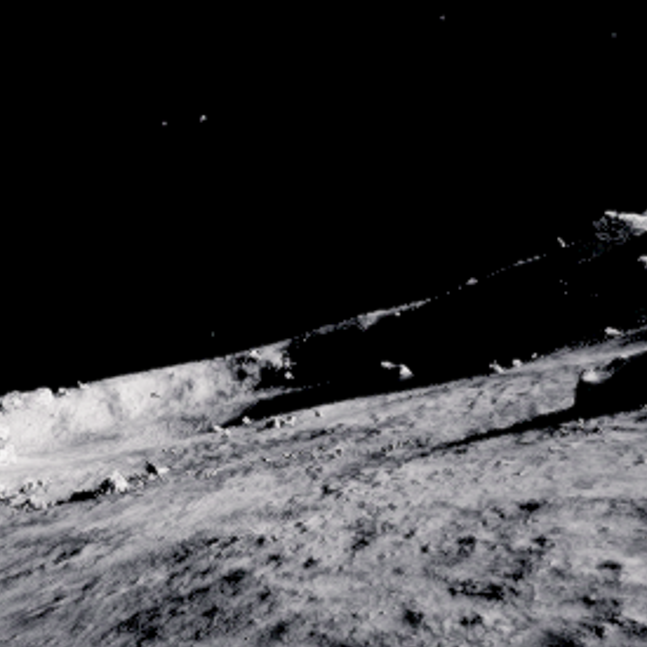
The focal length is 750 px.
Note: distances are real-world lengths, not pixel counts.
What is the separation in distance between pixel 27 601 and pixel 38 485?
5189 centimetres

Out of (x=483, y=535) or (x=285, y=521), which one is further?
(x=285, y=521)

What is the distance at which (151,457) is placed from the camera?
243ft

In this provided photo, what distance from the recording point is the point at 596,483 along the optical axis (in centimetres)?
1679

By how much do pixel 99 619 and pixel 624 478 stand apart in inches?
422

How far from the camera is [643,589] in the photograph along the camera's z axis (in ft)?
30.9

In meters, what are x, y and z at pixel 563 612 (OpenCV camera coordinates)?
(2.51, 3.21, 9.15)

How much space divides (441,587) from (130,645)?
4.80m

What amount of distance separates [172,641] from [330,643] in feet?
9.77

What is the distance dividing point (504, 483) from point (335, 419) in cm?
5213

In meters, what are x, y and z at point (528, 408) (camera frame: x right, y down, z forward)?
(10.09, 4.46, 42.40)

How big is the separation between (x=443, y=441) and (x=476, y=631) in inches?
1129

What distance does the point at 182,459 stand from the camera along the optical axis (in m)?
65.6

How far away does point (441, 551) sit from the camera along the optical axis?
13610 mm

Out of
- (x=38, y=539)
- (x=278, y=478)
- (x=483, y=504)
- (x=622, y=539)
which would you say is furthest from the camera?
(x=278, y=478)

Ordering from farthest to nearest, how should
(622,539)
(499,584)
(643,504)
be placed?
(643,504), (622,539), (499,584)

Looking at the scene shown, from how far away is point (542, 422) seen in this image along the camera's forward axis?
34.4 meters

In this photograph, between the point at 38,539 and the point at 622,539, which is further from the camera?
the point at 38,539

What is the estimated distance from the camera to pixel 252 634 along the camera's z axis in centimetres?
1085

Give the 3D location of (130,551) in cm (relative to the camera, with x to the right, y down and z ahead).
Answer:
(-602, 703, 2251)

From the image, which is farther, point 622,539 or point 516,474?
point 516,474

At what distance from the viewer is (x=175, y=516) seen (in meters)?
30.1

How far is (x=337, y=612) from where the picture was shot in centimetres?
1106
